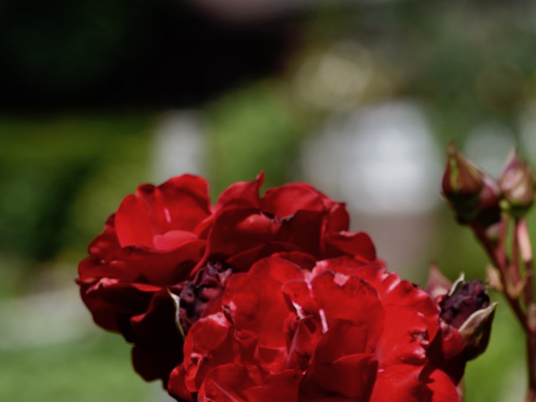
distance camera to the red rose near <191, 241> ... 0.51 meters
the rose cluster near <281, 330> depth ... 0.49 meters
